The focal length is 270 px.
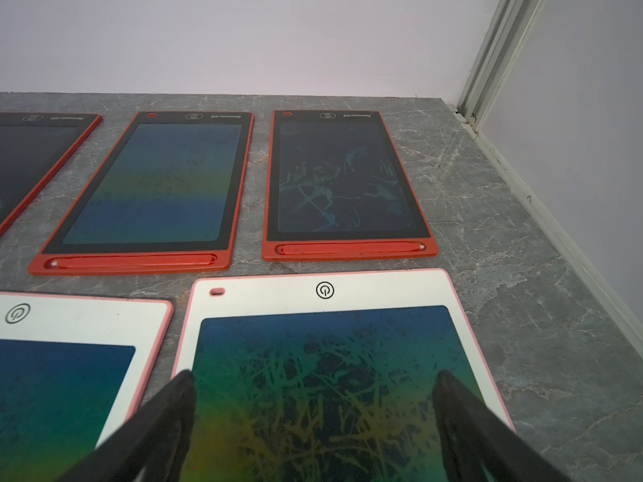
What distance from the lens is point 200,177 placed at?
0.27 m

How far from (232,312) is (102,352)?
0.08m

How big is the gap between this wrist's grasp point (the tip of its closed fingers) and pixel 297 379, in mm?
71

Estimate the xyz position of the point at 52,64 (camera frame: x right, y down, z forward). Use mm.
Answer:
(-346, -211, 327)

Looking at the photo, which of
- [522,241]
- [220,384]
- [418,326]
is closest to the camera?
[220,384]

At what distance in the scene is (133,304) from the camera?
0.593ft

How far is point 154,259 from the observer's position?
0.20 meters

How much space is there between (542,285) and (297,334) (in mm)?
193

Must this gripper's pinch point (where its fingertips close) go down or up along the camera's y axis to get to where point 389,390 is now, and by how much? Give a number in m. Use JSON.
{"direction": "down", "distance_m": 0.032}

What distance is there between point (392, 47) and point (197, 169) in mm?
296

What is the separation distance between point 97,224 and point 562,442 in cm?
34.7

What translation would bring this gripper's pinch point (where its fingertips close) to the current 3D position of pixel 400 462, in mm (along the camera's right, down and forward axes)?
(43, 56, 45)

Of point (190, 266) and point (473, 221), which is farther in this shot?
point (473, 221)

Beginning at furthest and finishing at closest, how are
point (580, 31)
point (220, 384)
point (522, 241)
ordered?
point (580, 31) → point (522, 241) → point (220, 384)

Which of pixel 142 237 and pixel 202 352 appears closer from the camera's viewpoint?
pixel 202 352

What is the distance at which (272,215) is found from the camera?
0.784 ft

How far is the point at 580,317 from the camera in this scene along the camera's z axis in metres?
0.20

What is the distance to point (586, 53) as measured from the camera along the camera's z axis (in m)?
0.28

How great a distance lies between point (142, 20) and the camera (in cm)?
31.1

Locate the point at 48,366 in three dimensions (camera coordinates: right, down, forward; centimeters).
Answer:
(-16.2, 7.0, 15.5)

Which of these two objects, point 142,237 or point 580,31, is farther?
point 580,31

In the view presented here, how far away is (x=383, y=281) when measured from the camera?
0.671 feet

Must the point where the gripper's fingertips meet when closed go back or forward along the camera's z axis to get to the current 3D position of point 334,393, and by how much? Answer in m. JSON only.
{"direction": "forward", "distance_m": 0.061}

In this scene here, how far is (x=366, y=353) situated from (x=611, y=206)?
271 millimetres

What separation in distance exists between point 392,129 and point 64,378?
0.37 m

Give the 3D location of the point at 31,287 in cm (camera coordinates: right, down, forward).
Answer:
(-20.7, 3.1, 18.5)

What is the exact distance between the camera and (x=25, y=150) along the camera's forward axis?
275 mm
